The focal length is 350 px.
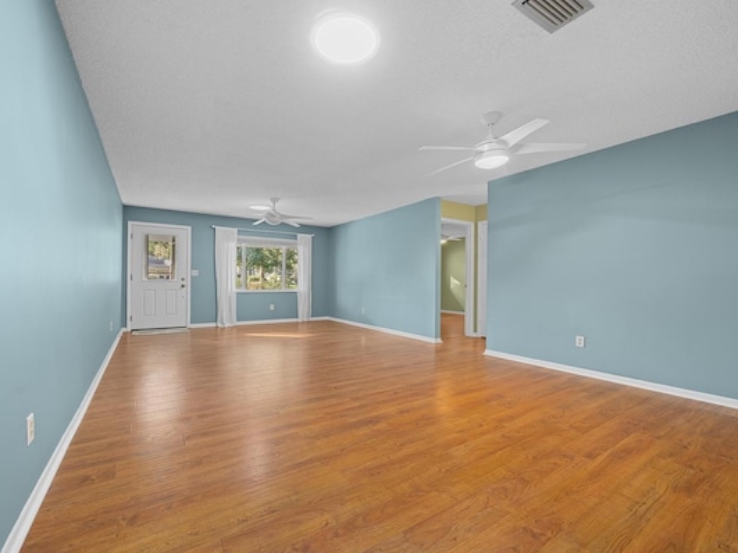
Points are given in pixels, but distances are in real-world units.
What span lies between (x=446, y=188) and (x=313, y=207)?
247 centimetres

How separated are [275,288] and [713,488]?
7.35 meters

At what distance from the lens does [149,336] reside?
5.71 meters

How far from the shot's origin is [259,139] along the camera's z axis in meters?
3.31

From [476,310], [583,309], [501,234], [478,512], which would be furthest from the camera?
[476,310]

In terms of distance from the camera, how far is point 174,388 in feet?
9.93

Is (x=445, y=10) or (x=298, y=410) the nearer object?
(x=445, y=10)

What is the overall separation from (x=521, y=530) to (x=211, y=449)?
163 cm

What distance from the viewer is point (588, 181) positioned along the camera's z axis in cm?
384

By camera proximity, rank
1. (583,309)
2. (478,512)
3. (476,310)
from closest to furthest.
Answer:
(478,512)
(583,309)
(476,310)

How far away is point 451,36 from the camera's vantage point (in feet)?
6.48

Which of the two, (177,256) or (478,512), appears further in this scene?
(177,256)

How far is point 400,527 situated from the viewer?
1.41 m

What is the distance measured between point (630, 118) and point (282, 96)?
113 inches

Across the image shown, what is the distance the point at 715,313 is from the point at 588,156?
1.85m

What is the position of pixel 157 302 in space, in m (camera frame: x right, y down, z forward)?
(-4.11, 0.50, 6.44)

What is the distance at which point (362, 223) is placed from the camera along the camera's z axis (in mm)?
7554

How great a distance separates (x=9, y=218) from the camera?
113 centimetres

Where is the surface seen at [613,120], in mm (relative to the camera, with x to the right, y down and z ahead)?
(2051, -1318, 3074)

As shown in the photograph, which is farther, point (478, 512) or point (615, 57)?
point (615, 57)

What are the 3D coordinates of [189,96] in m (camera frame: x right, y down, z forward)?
(-1.34, -1.34, 2.51)

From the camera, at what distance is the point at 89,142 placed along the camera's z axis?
8.74ft

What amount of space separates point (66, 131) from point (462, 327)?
705cm
